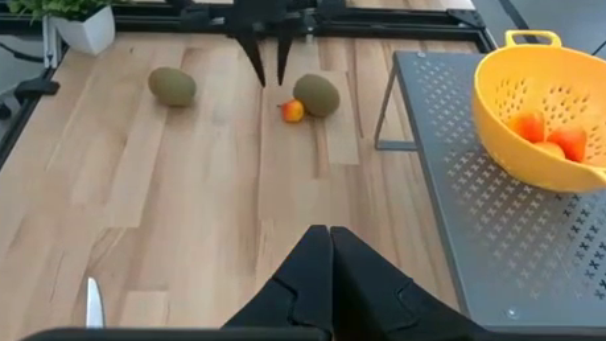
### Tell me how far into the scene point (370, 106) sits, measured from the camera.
66.7 cm

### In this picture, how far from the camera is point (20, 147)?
56.6 cm

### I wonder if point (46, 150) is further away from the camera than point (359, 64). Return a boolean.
false

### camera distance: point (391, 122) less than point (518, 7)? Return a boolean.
true

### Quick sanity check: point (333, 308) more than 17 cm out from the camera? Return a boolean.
false

